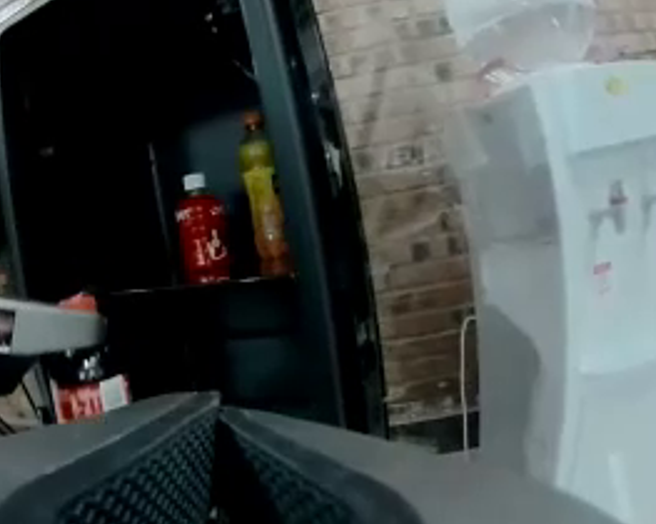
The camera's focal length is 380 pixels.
What depth does the camera see the held bottle seen at 88,390 at? -> around 22.7 cm
Distance of the surface at 3,131 from the lens? -> around 31.4 cm
So how far away from us is the surface at 552,21 in this picture? -> around 20.8 cm
quick q: the surface at 328,295 under 10 cm from the cam? -> no
Estimate depth: the surface at 323,183. -> around 23.2 cm
Between the held bottle seen at 88,390 and the surface at 145,470, how far is it? -> around 20.4 cm
